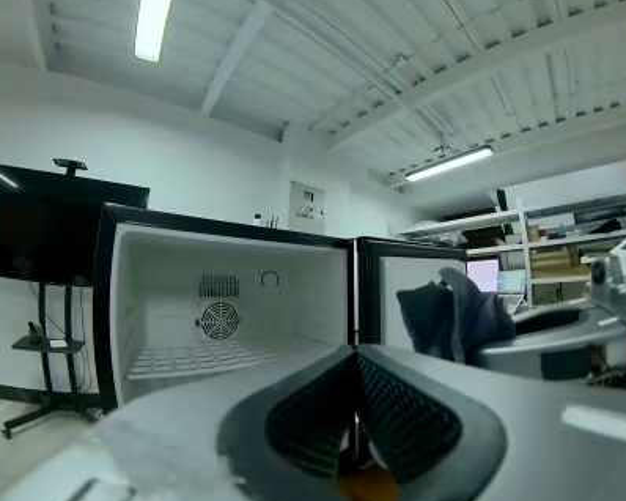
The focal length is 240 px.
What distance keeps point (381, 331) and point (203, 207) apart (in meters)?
2.134

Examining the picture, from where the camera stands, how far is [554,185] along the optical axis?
86.89 inches

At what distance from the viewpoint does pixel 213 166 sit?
2.218 m

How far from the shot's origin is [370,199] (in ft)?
11.435

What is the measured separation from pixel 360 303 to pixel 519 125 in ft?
10.662

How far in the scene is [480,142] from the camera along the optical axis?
8.246ft

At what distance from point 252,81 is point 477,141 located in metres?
2.851

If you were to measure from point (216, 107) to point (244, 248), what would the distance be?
2.586 metres

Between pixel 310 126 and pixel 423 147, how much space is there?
1.595 m

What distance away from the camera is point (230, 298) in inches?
21.30

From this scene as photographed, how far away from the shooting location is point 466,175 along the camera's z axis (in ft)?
10.165

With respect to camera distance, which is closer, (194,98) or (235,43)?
(235,43)

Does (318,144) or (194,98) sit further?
(318,144)

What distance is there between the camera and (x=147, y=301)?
441mm

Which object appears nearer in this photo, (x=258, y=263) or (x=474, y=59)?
(x=258, y=263)

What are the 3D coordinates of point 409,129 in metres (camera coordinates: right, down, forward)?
(1.167, -1.482, 2.537)

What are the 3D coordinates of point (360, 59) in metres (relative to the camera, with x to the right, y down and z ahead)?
(0.359, -1.603, 1.601)

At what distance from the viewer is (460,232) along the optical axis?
325.0cm

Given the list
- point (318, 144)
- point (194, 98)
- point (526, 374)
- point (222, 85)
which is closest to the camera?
point (526, 374)

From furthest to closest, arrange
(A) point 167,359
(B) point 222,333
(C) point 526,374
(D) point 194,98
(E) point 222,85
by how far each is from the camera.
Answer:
1. (D) point 194,98
2. (E) point 222,85
3. (B) point 222,333
4. (A) point 167,359
5. (C) point 526,374

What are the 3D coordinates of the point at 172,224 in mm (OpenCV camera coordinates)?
(-189, -31, 300)

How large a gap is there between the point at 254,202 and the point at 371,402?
248.1 centimetres

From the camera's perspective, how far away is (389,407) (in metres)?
0.080
